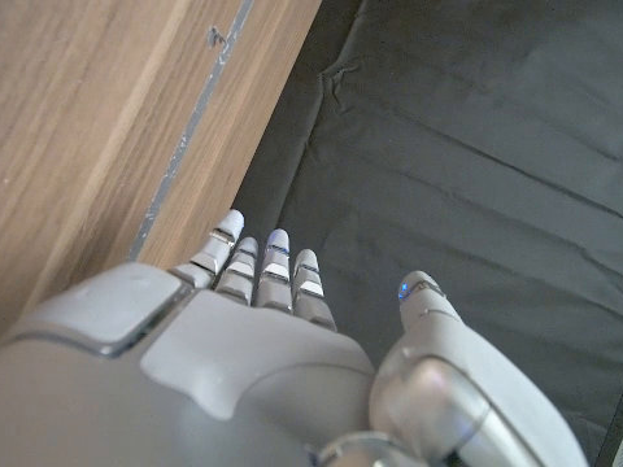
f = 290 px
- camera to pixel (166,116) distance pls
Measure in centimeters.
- Around 19.9 centimeters.
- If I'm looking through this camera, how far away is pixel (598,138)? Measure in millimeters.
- Close to 611 millimeters.
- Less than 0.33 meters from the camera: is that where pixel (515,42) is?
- nope
